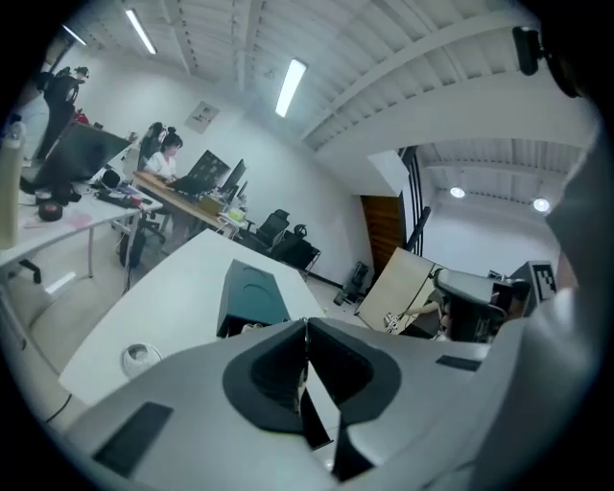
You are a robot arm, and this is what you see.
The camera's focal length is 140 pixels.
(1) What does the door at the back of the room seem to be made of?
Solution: The door seems to be made of brown wood.
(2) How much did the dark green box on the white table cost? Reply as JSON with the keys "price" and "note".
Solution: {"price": null, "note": "The photo doesn't show what the box cost, so I can't tell."}
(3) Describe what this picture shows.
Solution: A wide, rounded view from a gripper shows a white-walled office with desks, monitors, chairs and a few people, and a dark green box on a white table in front.
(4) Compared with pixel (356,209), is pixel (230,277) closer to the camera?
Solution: yes
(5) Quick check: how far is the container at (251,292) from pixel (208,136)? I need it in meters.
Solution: 3.85
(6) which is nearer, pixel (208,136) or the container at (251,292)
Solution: container at (251,292)
